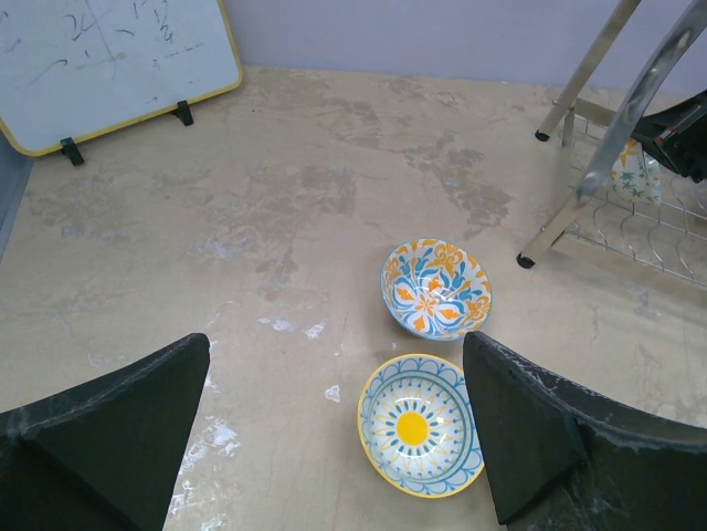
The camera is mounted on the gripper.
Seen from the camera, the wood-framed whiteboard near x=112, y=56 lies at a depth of 51.0 centimeters.
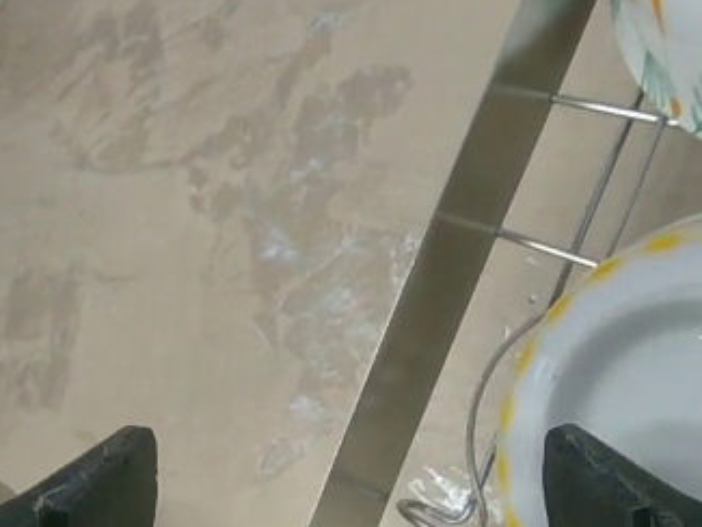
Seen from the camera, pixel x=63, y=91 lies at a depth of 50.6 centimeters.
